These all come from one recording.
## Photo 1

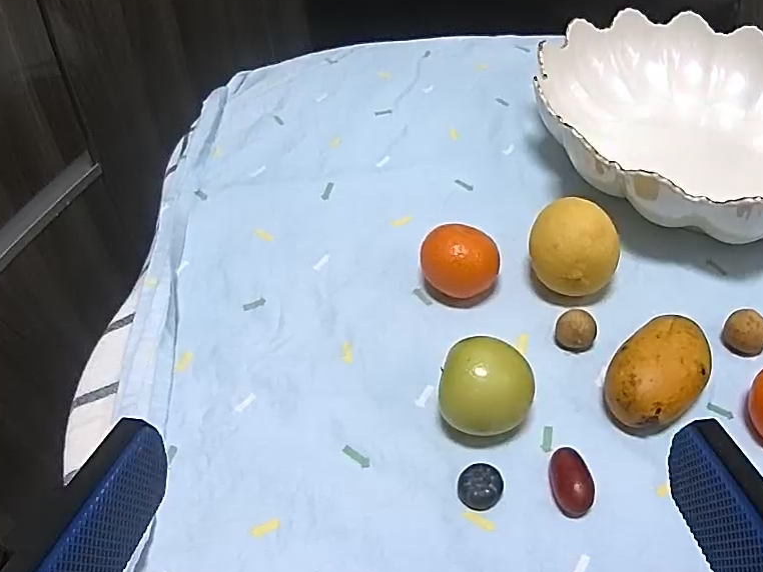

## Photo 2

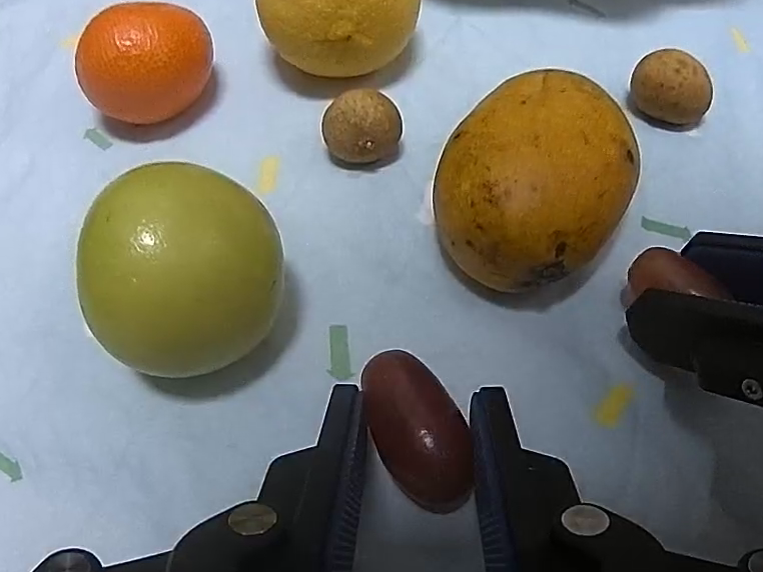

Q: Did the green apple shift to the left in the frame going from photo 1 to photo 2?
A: yes
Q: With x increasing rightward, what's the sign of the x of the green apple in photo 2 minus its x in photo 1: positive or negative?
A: negative
